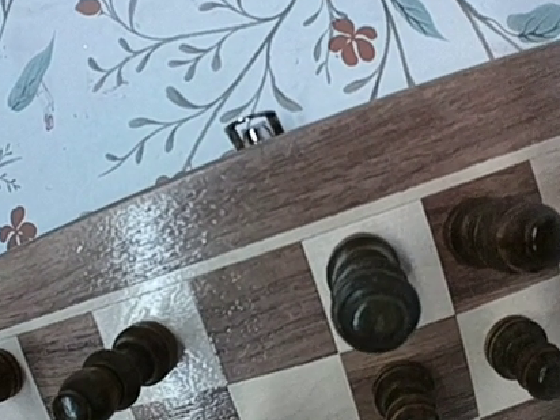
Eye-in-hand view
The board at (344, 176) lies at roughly 11.0 cm from the camera.
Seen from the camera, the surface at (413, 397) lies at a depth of 9.0 cm.
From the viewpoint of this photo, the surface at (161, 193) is 11.6 cm away.
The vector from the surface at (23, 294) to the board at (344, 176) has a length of 9.8 cm.
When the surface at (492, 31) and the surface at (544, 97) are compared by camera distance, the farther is the surface at (492, 31).
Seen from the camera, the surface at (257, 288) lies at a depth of 11.3 cm.
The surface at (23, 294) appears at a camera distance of 12.2 cm.
